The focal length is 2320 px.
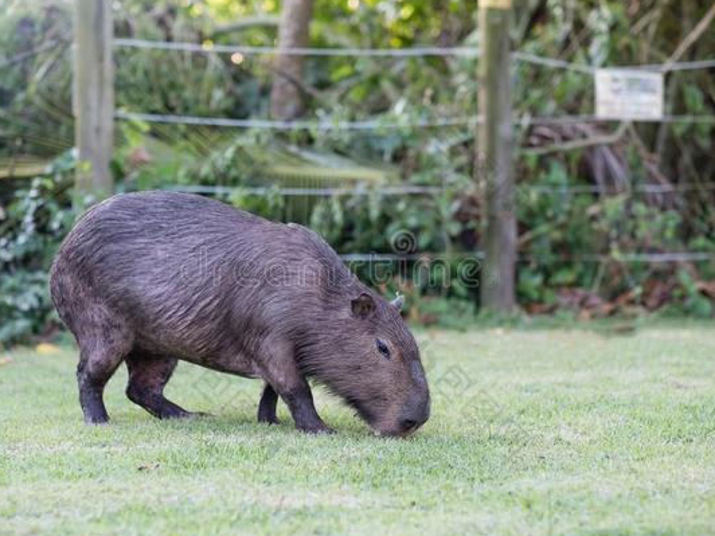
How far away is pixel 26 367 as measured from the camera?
12.8 metres

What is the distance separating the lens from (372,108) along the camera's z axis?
19.8 metres

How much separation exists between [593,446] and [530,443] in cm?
27

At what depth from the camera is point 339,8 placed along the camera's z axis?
23.0 meters

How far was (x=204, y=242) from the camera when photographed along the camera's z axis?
376 inches

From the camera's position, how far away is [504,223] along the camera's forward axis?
16.7m

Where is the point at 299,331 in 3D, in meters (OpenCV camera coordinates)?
(-0.23, 0.25, 9.10)

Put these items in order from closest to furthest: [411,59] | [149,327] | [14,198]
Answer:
[149,327], [14,198], [411,59]

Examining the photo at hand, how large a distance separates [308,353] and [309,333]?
0.08 metres

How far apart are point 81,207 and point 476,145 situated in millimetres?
3499

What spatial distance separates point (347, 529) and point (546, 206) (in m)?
11.6

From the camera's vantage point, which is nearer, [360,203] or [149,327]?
[149,327]

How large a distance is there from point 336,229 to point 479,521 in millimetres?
10417

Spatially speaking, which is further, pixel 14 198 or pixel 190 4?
pixel 190 4

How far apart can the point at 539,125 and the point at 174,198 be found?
9.18 metres

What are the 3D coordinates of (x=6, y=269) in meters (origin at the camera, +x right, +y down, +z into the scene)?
(-2.36, 0.01, 15.56)

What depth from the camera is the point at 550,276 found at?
17.9 m

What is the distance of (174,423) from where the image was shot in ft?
30.8

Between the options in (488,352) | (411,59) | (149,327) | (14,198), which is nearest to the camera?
(149,327)

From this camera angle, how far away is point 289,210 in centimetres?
1689

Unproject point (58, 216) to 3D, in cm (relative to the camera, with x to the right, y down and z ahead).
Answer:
(-192, -33, 1488)

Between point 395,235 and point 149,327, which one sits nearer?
point 149,327

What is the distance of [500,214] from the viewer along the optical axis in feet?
55.0
